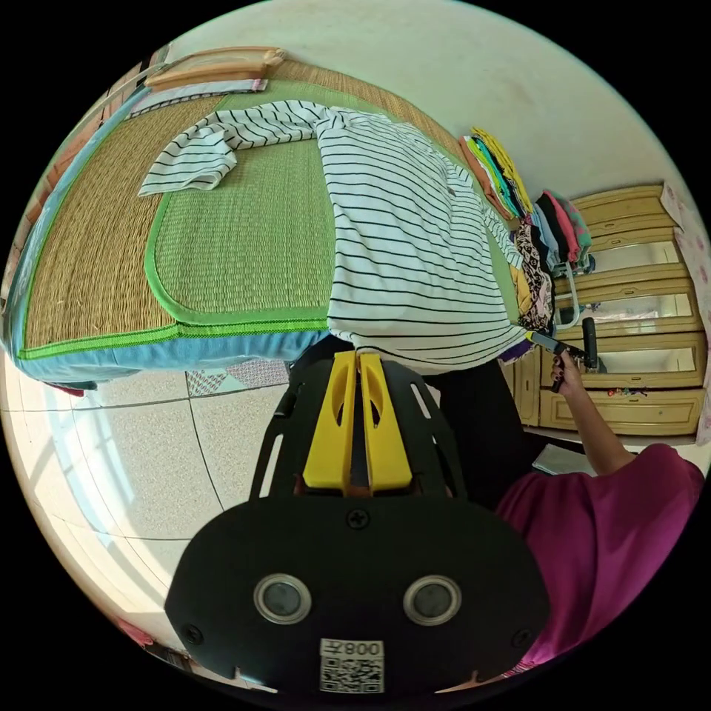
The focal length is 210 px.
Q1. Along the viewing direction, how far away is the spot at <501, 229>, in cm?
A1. 57.1 centimeters.

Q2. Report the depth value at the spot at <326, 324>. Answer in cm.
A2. 23.9 centimeters.

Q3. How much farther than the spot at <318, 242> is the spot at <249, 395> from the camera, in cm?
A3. 41.2 centimeters.

